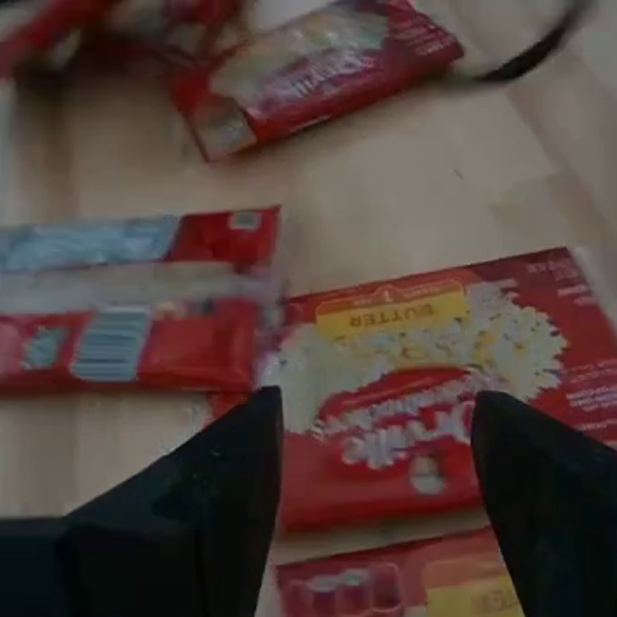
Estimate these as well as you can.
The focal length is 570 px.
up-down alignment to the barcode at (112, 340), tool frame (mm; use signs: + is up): -35
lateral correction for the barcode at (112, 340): left
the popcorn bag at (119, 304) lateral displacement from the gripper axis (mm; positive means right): -107
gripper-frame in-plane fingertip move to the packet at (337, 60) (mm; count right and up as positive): (-10, 86)
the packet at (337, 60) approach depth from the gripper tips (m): 0.268
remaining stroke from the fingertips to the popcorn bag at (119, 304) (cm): 14.1
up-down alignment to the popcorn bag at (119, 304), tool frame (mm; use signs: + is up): -24
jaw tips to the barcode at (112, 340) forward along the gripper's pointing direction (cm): 12.4
